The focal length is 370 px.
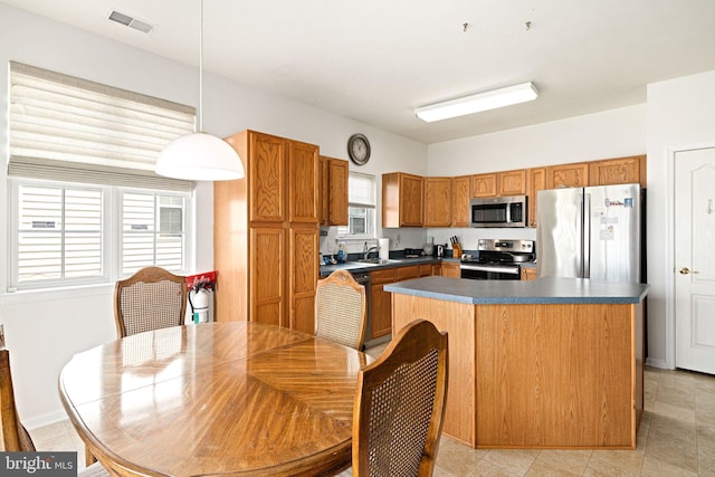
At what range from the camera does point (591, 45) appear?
9.66 ft

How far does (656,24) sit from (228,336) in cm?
355

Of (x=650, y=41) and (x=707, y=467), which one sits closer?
(x=707, y=467)

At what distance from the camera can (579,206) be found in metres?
4.00

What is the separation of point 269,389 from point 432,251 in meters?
4.91

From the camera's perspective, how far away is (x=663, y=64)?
329 centimetres

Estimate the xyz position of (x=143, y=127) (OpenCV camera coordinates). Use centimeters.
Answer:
(-172, -89, 302)

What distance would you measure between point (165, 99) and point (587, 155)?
4.71 metres

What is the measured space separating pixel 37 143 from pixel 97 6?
993 millimetres

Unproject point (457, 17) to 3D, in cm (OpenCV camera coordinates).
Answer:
(69, -152, 257)

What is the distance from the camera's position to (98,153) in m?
2.79

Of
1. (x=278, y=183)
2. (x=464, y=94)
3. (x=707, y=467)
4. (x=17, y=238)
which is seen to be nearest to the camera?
(x=707, y=467)

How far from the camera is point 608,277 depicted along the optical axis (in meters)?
3.82

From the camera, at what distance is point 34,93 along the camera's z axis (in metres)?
2.52

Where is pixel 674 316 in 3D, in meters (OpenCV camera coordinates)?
(3.07, 0.76, 3.63)

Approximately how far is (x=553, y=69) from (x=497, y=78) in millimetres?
474

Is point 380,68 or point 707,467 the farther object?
point 380,68

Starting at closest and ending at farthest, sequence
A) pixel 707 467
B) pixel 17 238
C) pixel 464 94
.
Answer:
pixel 707 467, pixel 17 238, pixel 464 94

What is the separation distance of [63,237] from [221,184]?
123 centimetres

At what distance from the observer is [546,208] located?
14.0 ft

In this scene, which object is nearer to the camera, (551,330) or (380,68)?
(551,330)

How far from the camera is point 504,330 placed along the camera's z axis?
2291mm

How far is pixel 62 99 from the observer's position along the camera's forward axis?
2629 millimetres
